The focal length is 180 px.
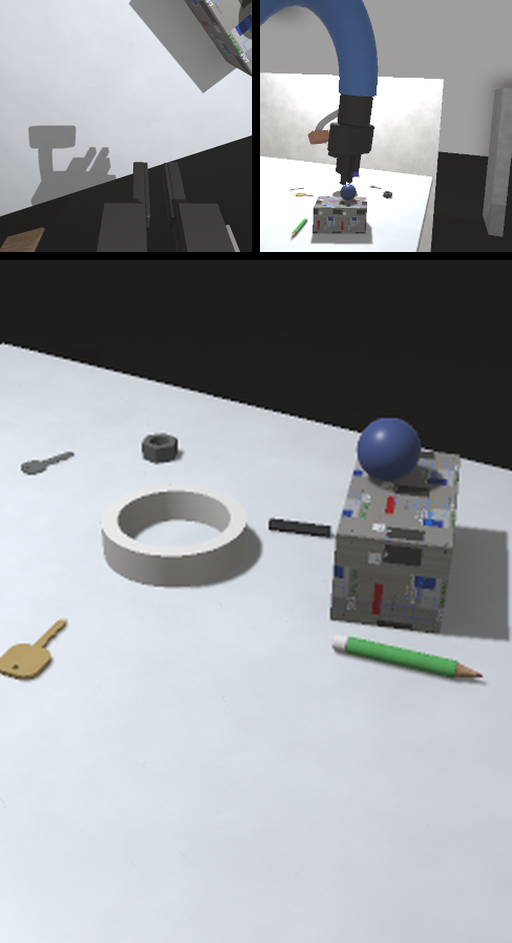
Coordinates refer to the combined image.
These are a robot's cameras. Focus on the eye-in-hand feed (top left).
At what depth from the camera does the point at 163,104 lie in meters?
0.23

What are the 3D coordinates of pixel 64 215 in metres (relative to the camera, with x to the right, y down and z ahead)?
(-0.539, 0.790, 1.626)

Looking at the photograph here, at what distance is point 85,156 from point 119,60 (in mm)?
166

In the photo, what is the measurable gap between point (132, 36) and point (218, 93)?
12.6 cm

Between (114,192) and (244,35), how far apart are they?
1418 mm

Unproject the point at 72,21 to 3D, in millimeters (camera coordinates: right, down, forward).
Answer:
(-57, -111, 194)

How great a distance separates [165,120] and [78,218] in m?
1.69

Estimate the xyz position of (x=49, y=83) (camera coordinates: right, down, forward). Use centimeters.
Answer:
(-9.7, -5.4, 23.5)

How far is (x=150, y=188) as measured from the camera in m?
1.35

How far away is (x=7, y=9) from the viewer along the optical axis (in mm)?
194

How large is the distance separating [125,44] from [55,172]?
0.25m

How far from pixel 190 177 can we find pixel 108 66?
48.25 inches

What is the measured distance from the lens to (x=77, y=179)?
0.33 meters

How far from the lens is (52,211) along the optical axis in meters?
1.61

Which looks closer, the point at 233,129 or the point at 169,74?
the point at 169,74

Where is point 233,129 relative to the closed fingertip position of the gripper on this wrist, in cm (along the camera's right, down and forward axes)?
(14.0, -1.8, 15.0)

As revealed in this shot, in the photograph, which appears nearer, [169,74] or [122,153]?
[169,74]

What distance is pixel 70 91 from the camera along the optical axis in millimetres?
238

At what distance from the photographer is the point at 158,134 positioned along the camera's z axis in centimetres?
26.2

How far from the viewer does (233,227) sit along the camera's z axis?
61.18 inches

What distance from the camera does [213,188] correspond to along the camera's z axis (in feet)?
4.25

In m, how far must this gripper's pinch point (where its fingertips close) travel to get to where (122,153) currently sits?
0.19
